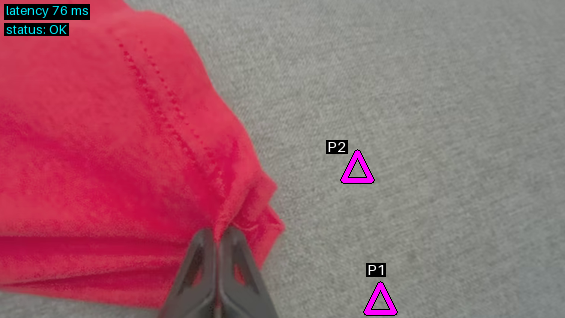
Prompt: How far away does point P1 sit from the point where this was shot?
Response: 10.5cm

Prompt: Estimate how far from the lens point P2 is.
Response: 12.2cm

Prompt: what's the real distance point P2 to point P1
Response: 4.2cm

